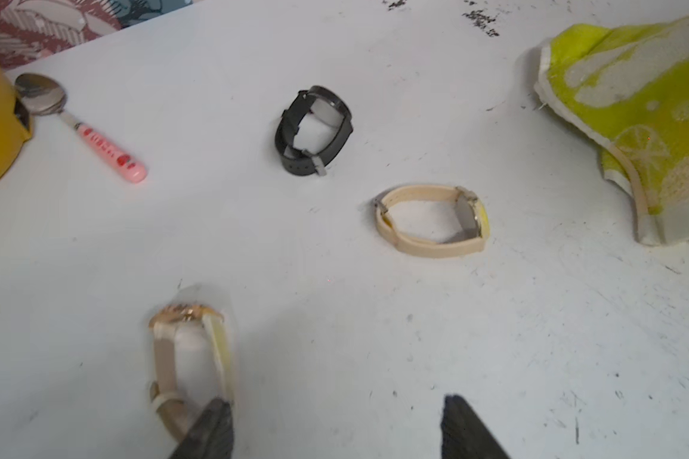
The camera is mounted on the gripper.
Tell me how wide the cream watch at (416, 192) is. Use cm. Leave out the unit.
6.9
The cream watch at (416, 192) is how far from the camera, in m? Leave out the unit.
0.281
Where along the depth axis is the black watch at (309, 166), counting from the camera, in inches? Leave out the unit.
11.6
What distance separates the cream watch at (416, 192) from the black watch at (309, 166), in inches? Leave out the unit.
3.1
